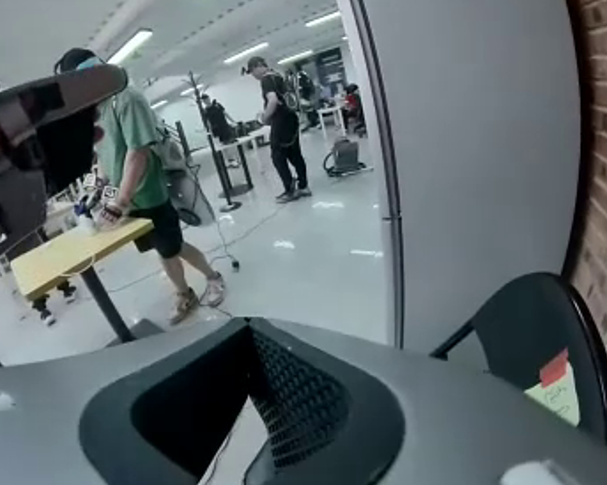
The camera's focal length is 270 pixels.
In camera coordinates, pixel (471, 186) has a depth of 656 mm.
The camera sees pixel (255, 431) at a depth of 966 mm.
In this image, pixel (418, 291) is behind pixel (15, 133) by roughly 784 mm.
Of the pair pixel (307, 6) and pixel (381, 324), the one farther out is pixel (307, 6).
